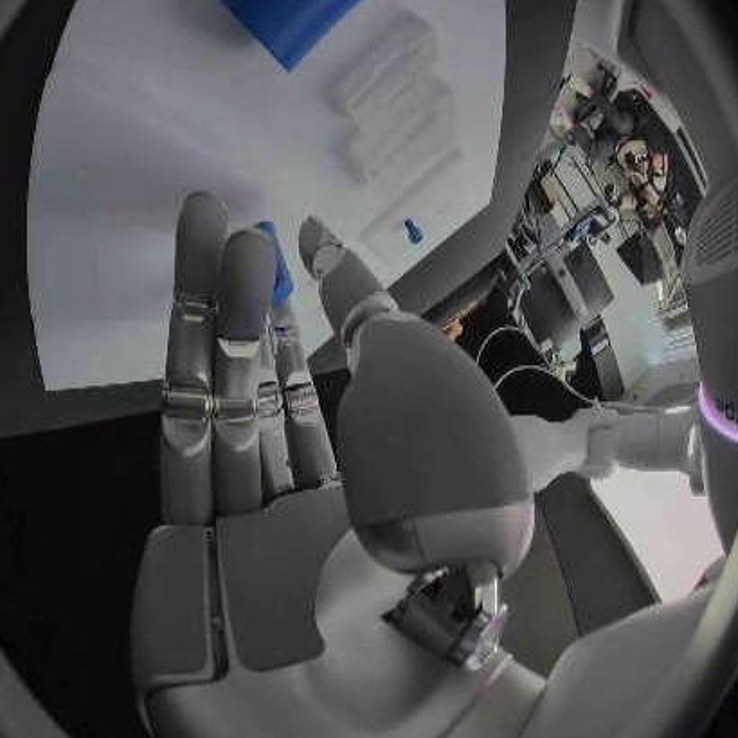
distance camera the small blue peg at pixel column 283, row 283
(Unit: mm) Its depth is about 118mm.
distance camera pixel column 447, row 89
(Unit: mm) Its depth is about 110mm.
distance camera pixel column 132, row 245
(Unit: mm) Its depth is about 78mm.
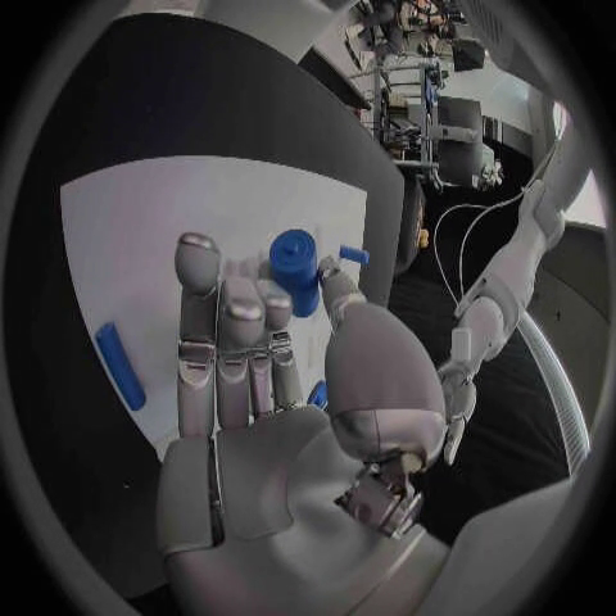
distance camera pixel column 345, row 139
(Unit: mm) Its depth is about 207mm.
distance camera pixel column 302, row 161
(Unit: mm) Its depth is about 162mm.
distance camera pixel column 297, row 158
(Unit: mm) Its depth is about 156mm.
